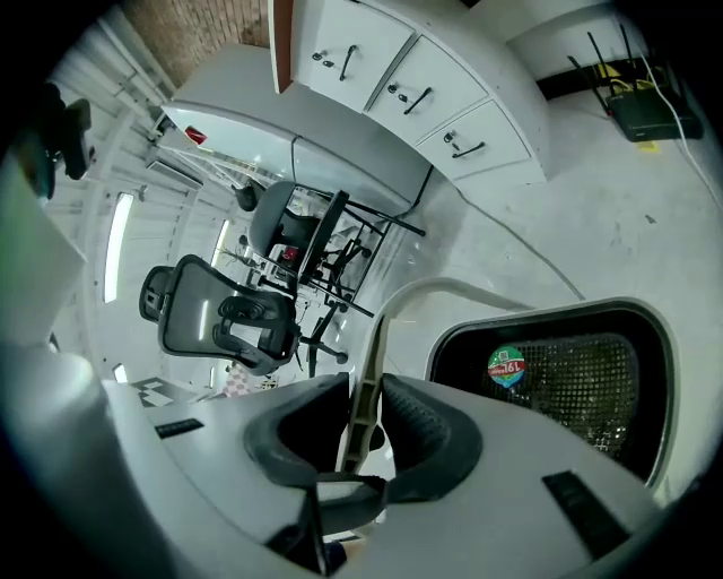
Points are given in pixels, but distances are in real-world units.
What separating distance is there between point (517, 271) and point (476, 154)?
34.4 cm

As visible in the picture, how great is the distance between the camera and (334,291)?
1.324 metres

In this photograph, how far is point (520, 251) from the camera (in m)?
0.328

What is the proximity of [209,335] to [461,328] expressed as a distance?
1.095 meters

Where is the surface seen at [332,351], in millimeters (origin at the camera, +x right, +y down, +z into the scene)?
(-193, 362, 976)

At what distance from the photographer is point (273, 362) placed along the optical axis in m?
0.791

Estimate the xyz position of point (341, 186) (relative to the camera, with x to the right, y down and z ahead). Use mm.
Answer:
(-127, -575, 838)

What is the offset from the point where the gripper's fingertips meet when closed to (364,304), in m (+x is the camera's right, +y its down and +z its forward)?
(0.004, 0.029, 0.885)

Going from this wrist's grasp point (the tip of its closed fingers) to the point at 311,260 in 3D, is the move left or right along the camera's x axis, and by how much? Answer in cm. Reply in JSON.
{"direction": "left", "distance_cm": 18.8}

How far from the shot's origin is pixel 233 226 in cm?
360.1

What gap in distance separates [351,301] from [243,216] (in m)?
5.106

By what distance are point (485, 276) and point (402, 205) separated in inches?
23.52

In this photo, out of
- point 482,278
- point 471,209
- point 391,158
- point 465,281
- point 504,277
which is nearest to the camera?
point 504,277

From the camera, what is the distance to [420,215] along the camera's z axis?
2.605 ft

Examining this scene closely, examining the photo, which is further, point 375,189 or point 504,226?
point 375,189

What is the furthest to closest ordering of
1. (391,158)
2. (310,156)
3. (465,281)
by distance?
(391,158)
(310,156)
(465,281)

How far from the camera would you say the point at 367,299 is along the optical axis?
3.233ft

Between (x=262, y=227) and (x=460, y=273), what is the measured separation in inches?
38.94

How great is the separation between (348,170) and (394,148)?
294 millimetres

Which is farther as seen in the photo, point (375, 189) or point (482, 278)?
point (375, 189)

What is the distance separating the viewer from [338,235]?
80.85 inches

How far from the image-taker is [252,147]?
65.5 cm

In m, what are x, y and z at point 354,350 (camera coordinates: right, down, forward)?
(-0.060, 0.331, 0.918)

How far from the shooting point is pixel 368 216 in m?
1.107

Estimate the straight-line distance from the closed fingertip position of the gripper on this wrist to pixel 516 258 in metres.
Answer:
0.463

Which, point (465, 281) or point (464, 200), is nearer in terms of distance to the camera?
point (465, 281)

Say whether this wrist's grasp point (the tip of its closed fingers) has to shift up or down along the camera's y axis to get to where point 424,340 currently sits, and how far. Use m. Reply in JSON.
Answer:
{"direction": "down", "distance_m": 0.107}
